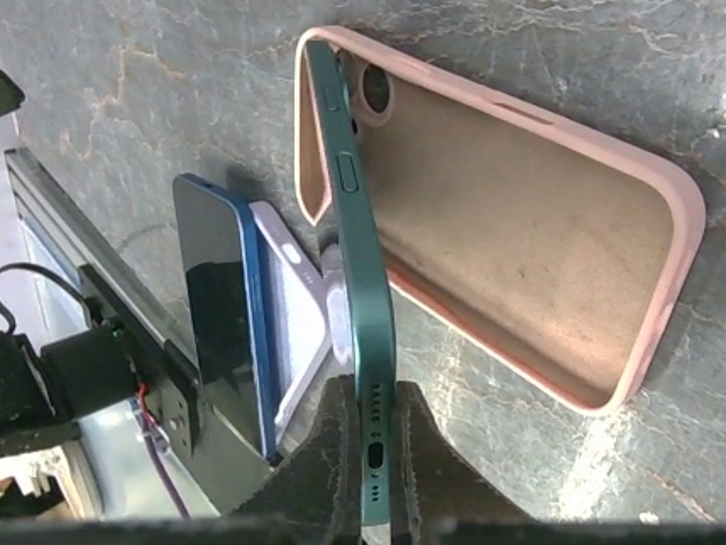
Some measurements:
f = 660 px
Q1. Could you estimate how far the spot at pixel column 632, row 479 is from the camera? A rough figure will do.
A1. 19cm.

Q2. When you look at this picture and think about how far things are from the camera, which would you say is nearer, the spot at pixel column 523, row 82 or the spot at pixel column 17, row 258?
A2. The spot at pixel column 523, row 82.

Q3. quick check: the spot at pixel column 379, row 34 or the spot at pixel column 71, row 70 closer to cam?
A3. The spot at pixel column 379, row 34.

